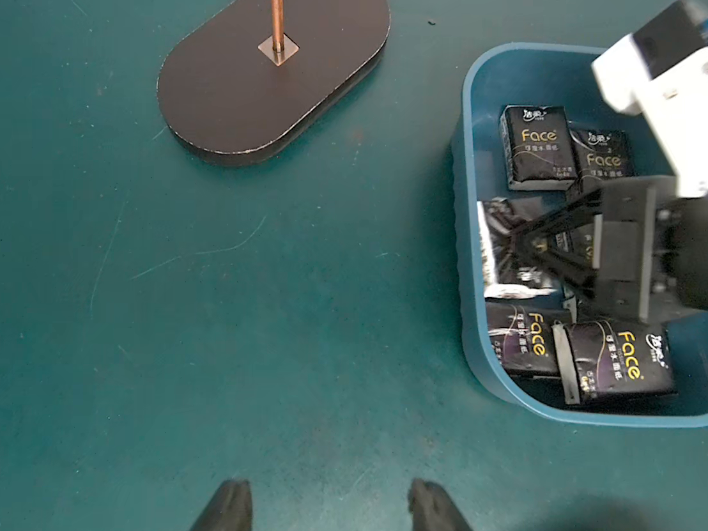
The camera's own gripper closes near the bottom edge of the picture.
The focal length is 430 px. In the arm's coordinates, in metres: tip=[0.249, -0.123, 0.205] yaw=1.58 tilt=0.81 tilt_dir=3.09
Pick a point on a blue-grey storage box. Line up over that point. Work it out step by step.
Blue-grey storage box: pixel (622, 418)
Where the gripper would land: (315, 457)
Offset right in the image ≈ 0.165 m
Offset up in the image ≈ 0.020 m
Image right, in the arm's axes = (cos(yaw), sin(yaw)) = (cos(1.58), sin(1.58)) = (-0.009, 1.000)
Image up, in the arm's axes = (-sin(yaw), cos(yaw)) = (-1.000, -0.009)
Move = offset right * image right + offset up * image up = 0.165 * (-0.009, 1.000) + 0.020 * (-1.000, -0.009) = (-0.021, 0.165) m
Target = tip + move = (0.249, -0.123) + (-0.021, 0.165) = (0.228, 0.042) m
Distance to move = sqrt((-0.021)^2 + 0.165^2) = 0.166 m
Lined up before moving (within 0.02 m)? 0.166 >= 0.02, so no
